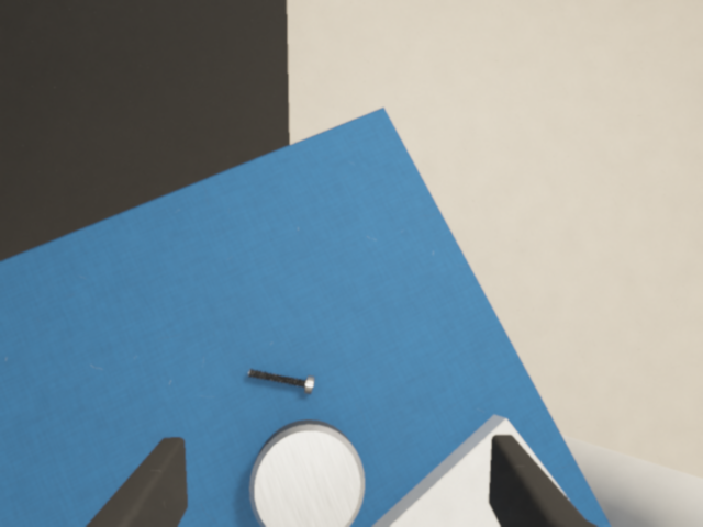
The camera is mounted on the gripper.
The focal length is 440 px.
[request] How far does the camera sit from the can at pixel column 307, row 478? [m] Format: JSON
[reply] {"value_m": 0.32}
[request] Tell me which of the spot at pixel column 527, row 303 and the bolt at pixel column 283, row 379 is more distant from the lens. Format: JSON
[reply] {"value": "spot at pixel column 527, row 303"}
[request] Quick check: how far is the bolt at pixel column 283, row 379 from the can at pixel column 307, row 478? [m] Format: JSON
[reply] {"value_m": 0.08}
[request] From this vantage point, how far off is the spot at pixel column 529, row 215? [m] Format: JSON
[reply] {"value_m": 1.34}
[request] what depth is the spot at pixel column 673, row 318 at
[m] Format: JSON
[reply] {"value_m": 1.34}
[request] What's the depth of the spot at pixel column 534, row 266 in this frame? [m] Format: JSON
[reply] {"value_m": 1.31}
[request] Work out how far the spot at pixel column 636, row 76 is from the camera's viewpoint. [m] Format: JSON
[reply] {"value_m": 1.49}
